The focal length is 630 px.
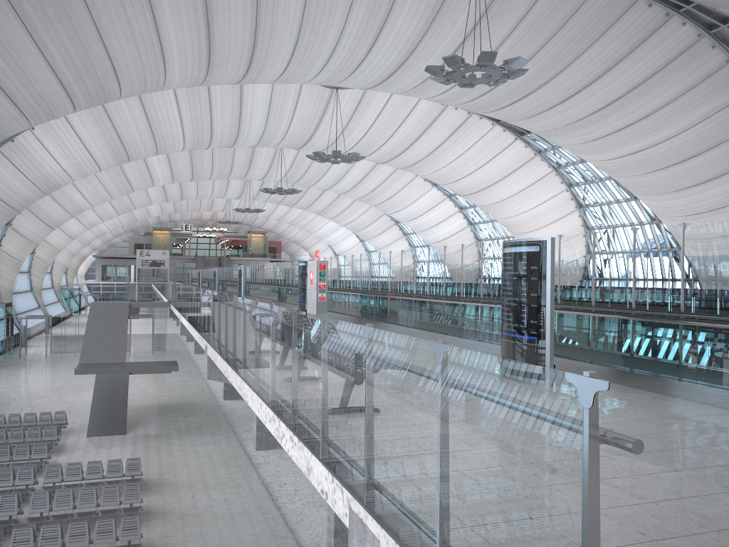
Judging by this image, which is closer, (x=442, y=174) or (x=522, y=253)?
(x=522, y=253)

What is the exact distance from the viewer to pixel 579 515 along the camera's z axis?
1.88m

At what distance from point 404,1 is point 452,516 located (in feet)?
90.9

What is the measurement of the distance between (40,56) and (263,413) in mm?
22944

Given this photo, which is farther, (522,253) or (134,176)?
(134,176)

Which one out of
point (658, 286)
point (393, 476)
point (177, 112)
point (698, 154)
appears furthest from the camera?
point (177, 112)

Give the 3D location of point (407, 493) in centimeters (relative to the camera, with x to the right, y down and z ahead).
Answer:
(21, 108, 310)

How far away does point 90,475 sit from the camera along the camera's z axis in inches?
735

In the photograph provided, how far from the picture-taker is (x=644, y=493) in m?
4.00

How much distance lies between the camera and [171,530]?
51.2 feet

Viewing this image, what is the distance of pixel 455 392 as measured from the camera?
263cm

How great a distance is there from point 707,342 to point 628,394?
1.06 metres

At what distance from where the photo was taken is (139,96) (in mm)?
39840

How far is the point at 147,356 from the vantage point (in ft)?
161

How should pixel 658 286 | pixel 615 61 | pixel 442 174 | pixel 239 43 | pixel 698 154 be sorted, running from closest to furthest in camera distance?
pixel 658 286
pixel 239 43
pixel 615 61
pixel 698 154
pixel 442 174

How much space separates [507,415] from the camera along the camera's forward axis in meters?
2.26

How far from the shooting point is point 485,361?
2408 millimetres

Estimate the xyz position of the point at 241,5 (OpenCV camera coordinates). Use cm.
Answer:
(-497, -1086, 2557)

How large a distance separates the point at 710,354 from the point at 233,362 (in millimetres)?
6122

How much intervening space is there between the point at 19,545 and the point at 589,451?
15505 mm

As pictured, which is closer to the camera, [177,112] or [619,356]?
[619,356]

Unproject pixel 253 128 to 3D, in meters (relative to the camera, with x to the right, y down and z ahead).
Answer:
(-8.10, -10.60, 46.21)

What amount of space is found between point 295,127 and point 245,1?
2153 cm
